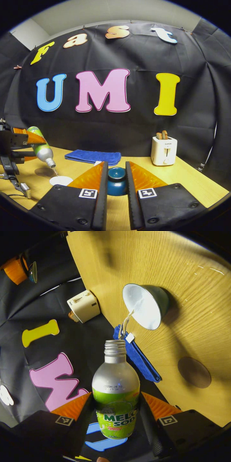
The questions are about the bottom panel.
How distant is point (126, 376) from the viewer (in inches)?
4.12

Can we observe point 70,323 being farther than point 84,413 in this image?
Yes

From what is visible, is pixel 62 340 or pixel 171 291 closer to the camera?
pixel 171 291

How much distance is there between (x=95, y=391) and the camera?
10.8 centimetres

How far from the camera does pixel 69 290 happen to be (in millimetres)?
506

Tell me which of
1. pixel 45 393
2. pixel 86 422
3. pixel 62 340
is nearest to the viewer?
pixel 86 422

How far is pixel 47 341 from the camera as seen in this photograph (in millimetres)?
474

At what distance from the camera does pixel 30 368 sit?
15.55 inches

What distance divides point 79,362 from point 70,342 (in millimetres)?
133

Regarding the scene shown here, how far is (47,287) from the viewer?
430 millimetres

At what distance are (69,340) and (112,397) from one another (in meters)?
0.463

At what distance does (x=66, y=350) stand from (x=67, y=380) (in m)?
0.164

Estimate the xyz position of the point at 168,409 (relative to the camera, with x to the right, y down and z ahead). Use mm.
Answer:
(56, 75, 78)

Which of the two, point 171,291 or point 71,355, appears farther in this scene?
point 71,355

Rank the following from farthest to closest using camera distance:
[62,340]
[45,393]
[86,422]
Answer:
[62,340] → [45,393] → [86,422]

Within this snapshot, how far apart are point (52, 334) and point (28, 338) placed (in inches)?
7.83

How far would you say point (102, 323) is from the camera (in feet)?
1.805

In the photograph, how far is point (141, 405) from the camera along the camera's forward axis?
0.107 metres

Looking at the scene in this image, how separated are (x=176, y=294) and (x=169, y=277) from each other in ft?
0.078

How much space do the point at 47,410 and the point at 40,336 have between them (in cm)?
46.2

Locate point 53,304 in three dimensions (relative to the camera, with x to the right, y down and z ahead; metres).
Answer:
(-0.389, -0.303, 0.508)

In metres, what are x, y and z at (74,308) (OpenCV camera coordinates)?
(-0.197, -0.204, 0.430)

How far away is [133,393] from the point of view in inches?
4.03
